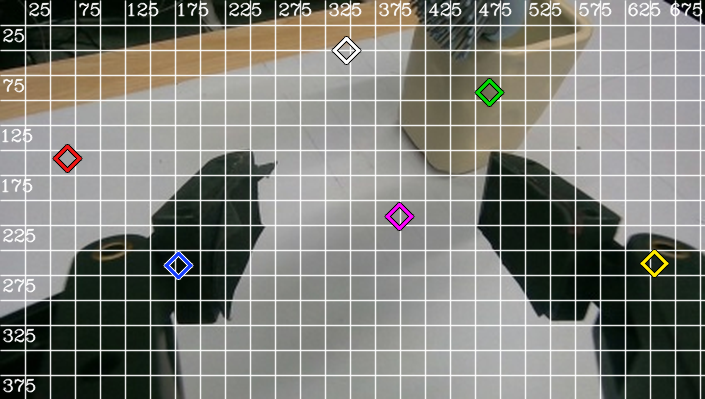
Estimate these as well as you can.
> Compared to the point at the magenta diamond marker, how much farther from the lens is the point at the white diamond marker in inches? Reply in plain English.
Behind the point at the magenta diamond marker, at a greater camera distance, sits the point at the white diamond marker, by 4.3 in.
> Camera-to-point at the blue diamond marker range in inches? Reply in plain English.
The point at the blue diamond marker is at a depth of 3.0 in.
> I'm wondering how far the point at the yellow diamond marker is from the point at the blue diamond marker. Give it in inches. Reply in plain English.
Measured in 3D, the distance from the point at the blue diamond marker to the point at the yellow diamond marker is 3.7 in.
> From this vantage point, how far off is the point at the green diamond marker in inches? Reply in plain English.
The range from the camera to the point at the green diamond marker is 8.0 in.
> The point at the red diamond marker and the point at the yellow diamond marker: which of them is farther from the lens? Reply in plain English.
Depth comparison of the point at the red diamond marker and the point at the yellow diamond marker: the farther is the point at the red diamond marker.
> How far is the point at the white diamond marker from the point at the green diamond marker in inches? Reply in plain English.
The distance of the point at the white diamond marker from the point at the green diamond marker is about 7.7 in.
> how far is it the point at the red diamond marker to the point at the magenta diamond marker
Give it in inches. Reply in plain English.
The estimated distance from the point at the magenta diamond marker to the point at the red diamond marker is 9.5 in.
